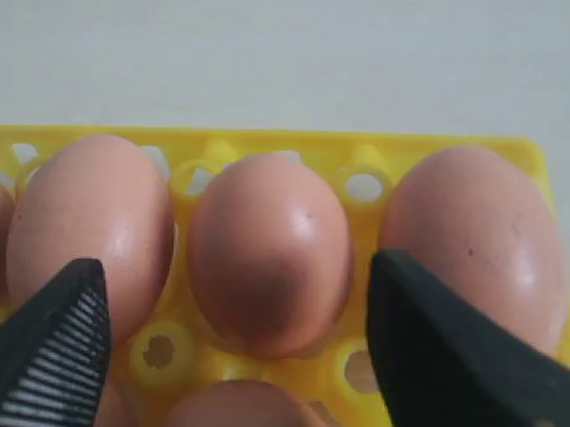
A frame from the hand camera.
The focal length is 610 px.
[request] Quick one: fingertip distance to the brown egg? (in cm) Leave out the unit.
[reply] 1.7
